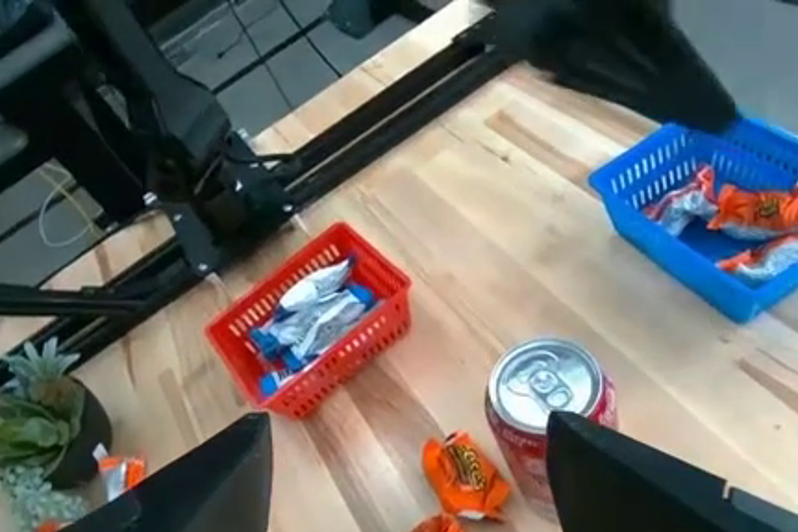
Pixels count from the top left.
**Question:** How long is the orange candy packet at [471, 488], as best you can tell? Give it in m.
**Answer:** 0.066

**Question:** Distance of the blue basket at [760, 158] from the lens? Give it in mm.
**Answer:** 429

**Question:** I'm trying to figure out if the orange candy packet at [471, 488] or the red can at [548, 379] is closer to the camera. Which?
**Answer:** red can

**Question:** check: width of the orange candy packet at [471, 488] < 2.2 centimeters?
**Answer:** no

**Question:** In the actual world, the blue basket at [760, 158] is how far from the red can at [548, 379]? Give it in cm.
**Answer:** 27.6

